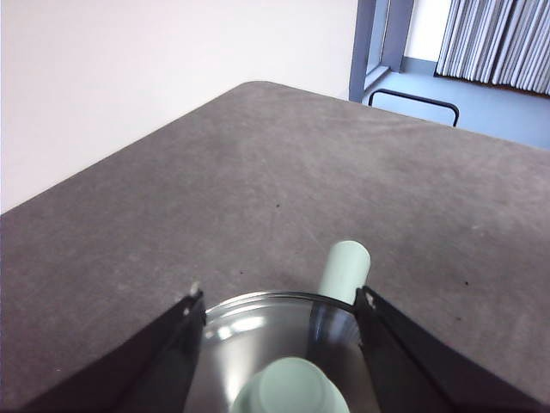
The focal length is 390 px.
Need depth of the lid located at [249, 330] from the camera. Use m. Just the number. 0.236
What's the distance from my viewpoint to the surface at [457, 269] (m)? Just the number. 0.442
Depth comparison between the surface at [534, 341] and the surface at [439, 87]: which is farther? surface at [439, 87]
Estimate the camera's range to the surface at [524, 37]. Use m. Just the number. 2.467
